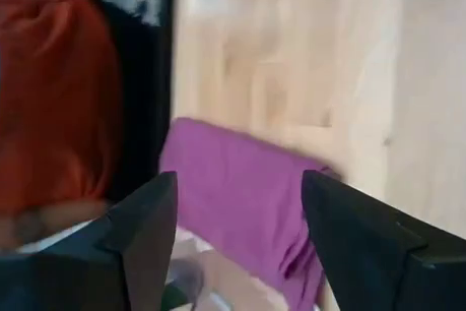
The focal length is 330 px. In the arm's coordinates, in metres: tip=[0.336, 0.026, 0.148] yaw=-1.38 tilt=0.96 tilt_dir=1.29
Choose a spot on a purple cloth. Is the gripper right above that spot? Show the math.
Purple cloth: at (239, 173)
Where the gripper would land: (421, 165)
Gap right in the picture: about -0.162 m
Gap up in the picture: about -0.016 m
Picture right, in the arm's axes = (cos(yaw), sin(yaw)) = (cos(-1.38), sin(-1.38)) = (0.190, -0.982)
Picture up, in the arm's axes = (-sin(yaw), cos(yaw)) = (0.982, 0.190)
Move = gap right * picture right + gap up * picture up = -0.162 * (0.190, -0.982) + (-0.016) * (0.982, 0.190) = (-0.046, 0.156) m
Target = tip + move = (0.336, 0.026) + (-0.046, 0.156) = (0.290, 0.182) m
Length of the move = sqrt((-0.046)^2 + 0.156^2) = 0.163 m
Lined up (within 0.02 m)? 0.163 >= 0.02, so no
